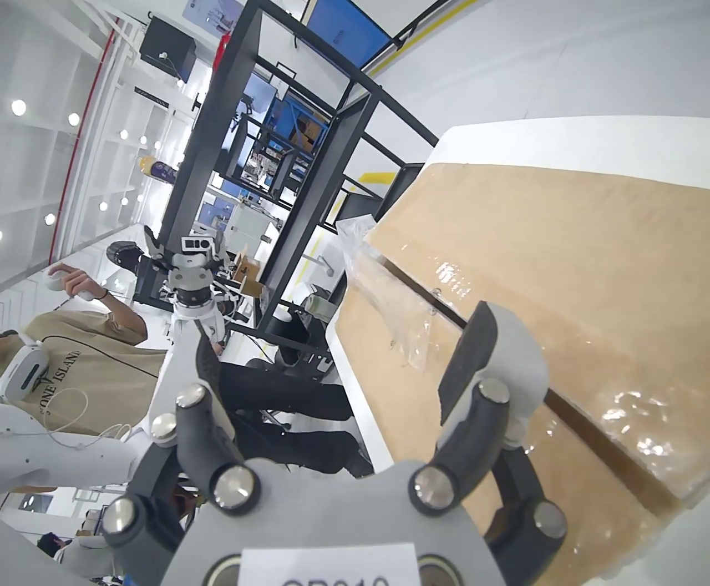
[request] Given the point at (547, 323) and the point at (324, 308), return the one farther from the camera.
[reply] the point at (324, 308)
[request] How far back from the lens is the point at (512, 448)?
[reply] 3.0 inches
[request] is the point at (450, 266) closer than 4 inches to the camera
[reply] no
